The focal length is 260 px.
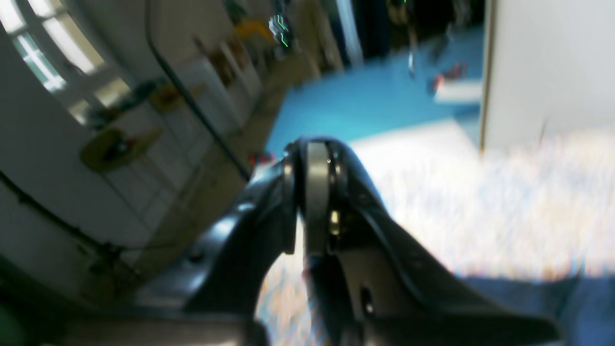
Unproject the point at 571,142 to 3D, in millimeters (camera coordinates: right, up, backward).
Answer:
(554, 70, -549)

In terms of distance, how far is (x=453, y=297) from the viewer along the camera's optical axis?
2.10 inches

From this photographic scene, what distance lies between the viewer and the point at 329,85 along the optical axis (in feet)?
4.48

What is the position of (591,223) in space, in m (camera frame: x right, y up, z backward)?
(0.462, -0.079, -0.424)

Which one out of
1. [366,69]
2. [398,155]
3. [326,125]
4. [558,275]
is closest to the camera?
[558,275]

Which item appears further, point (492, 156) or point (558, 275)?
point (492, 156)

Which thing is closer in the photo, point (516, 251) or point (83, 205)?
point (516, 251)

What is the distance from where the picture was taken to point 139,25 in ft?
8.44

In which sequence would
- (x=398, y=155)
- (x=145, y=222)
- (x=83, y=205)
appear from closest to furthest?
(x=398, y=155), (x=83, y=205), (x=145, y=222)

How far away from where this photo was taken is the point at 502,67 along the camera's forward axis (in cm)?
47.9

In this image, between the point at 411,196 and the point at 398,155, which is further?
the point at 398,155

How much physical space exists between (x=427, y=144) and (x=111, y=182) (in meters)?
2.28

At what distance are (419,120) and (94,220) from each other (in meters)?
2.25

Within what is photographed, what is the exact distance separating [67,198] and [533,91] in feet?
8.12

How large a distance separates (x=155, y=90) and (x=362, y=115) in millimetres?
2239

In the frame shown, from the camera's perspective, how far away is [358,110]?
1.02m

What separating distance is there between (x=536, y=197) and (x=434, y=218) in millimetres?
187

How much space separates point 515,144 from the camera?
57.7 centimetres

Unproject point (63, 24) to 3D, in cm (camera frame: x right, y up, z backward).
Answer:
(-204.2, 123.9, -209.3)

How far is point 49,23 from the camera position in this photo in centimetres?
201.5

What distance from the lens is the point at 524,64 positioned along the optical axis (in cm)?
47.0

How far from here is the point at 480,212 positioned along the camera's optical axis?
513mm

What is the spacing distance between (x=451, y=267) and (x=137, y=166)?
2.46 meters
